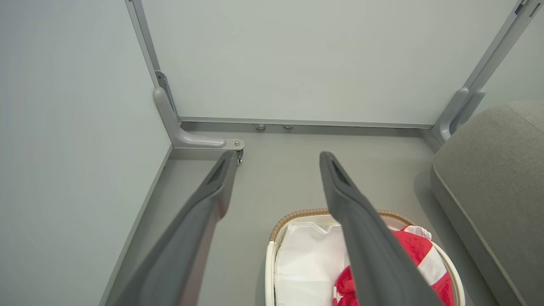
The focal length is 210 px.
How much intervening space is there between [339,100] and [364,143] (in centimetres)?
21.1

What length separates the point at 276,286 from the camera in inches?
14.51

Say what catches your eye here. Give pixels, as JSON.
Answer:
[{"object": "garment", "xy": [418, 259]}]

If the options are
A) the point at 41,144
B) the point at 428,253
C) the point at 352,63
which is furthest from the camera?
the point at 352,63

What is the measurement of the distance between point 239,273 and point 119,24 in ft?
1.75

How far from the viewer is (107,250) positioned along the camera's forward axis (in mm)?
341

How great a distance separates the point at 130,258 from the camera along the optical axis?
0.45m

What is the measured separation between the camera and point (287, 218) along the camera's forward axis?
14.98 inches

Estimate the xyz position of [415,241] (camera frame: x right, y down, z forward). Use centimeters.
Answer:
(23.9, 15.9, 33.8)

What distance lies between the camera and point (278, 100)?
25.85 inches

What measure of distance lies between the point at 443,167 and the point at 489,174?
0.11m

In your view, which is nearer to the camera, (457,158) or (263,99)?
(457,158)

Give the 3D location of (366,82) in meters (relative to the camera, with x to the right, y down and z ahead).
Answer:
(0.288, -0.194, 0.629)

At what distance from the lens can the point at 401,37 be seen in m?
0.54

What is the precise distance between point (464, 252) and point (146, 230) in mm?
786

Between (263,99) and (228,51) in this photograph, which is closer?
(228,51)

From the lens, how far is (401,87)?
0.65 metres

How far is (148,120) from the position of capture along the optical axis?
0.47 m
